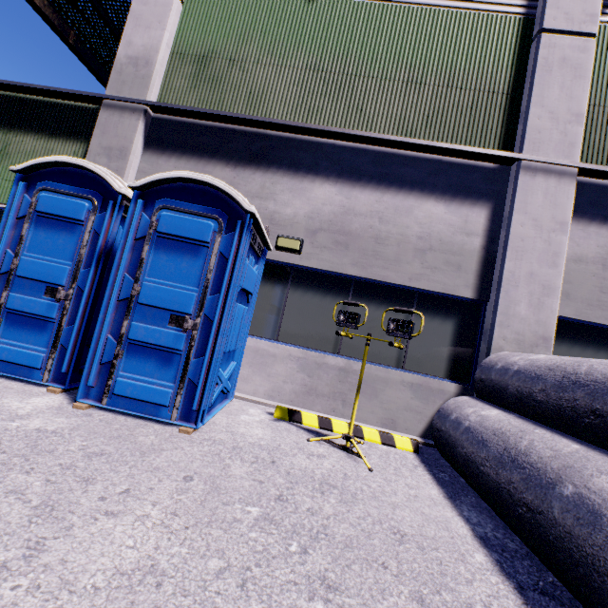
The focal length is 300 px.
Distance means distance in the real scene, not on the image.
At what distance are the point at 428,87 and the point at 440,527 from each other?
691 cm

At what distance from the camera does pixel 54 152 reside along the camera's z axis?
6.33 m

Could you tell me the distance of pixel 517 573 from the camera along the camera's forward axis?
86.6 inches

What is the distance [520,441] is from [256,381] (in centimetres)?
387

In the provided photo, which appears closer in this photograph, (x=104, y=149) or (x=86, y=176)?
(x=86, y=176)

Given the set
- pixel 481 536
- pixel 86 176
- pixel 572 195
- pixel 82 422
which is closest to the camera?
pixel 481 536

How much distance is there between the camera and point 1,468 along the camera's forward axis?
2109 millimetres

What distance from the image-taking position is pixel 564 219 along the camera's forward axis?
16.7 ft

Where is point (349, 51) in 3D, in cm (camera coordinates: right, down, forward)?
(89, -497, 600)

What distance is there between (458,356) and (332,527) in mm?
4018

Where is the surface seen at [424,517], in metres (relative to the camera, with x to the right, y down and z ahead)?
(1.06, 1.89, 2.69)

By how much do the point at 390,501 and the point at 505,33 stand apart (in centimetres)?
813

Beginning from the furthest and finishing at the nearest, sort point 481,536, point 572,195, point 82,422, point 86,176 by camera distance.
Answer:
point 572,195
point 86,176
point 82,422
point 481,536

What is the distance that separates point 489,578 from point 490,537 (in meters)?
0.62

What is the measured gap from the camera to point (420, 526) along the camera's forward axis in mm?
2529

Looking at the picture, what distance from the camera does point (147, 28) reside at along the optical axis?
620cm

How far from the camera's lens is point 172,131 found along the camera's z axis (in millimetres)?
6137

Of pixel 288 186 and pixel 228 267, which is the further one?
pixel 288 186

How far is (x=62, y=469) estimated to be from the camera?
88.4 inches

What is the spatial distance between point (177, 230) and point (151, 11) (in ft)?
19.6

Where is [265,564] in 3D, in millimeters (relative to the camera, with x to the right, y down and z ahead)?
(-225, 1523, 1775)

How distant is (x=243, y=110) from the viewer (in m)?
6.05

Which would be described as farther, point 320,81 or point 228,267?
point 320,81
